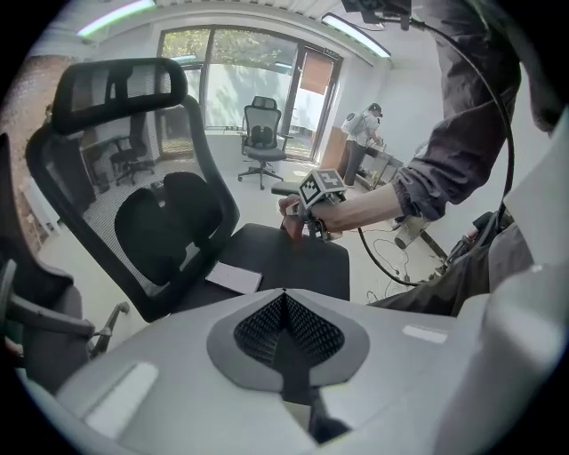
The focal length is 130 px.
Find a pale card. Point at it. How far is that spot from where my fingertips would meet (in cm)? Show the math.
Where the fingertips would meet: pixel (293, 286), depth ≈ 11.0 cm
Pale card: pixel (234, 277), depth ≈ 37.7 cm
Ahead = object depth − fingertip depth = 37.7 − 11.0 = 26.7 cm
Right of the fingertips ≈ -15.9 cm
Down from the fingertips ≈ 10.7 cm
Straight-line distance = √(ahead² + right² + down²) = √(26.7² + (-15.9)² + 10.7²) = 32.9 cm
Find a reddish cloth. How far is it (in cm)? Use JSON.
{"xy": [291, 230], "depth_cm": 41.4}
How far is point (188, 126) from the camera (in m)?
0.322
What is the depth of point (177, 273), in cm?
31.0
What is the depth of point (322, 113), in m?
2.407
